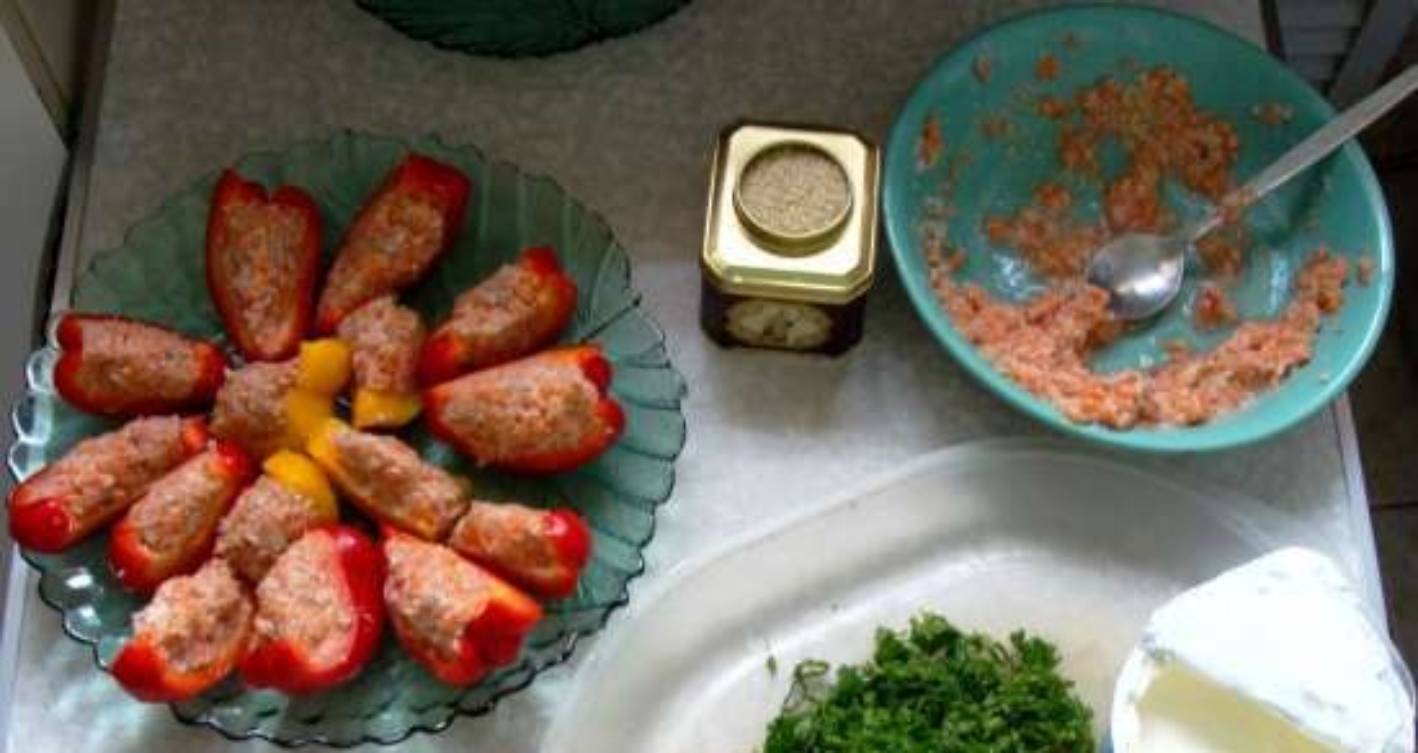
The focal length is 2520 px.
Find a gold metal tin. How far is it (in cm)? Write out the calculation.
Location: (790, 256)
Edge pixels: (707, 215), (875, 230)
Apparent size = sqrt((875 - 707)**2 + (230 - 215)**2) = 169 px
True size ~ 7.0 cm
Depth = focal length * true size / apparent size = 2520 * 7.0 / 169 = 104.4 cm
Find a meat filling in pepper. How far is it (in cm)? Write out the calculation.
Location: (390, 480)
Edge pixels: (313, 437), (457, 519)
Apparent size = sqrt((457 - 313)**2 + (519 - 437)**2) = 166 px
True size ~ 6.8 cm
Depth = focal length * true size / apparent size = 2520 * 6.8 / 166 = 103.2 cm
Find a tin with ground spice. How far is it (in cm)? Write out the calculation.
Location: (790, 238)
Edge pixels: (779, 349), (800, 127)
Apparent size = sqrt((800 - 779)**2 + (349 - 127)**2) = 223 px
True size ~ 9.4 cm
Depth = focal length * true size / apparent size = 2520 * 9.4 / 223 = 106.2 cm
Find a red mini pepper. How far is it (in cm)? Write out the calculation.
Location: (529, 411)
Edge pixels: (429, 421), (617, 403)
Apparent size = sqrt((617 - 429)**2 + (421 - 403)**2) = 189 px
True size ~ 7.7 cm
Depth = focal length * true size / apparent size = 2520 * 7.7 / 189 = 102.7 cm
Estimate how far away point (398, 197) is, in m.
1.069
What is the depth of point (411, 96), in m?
1.166
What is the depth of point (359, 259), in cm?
106.4
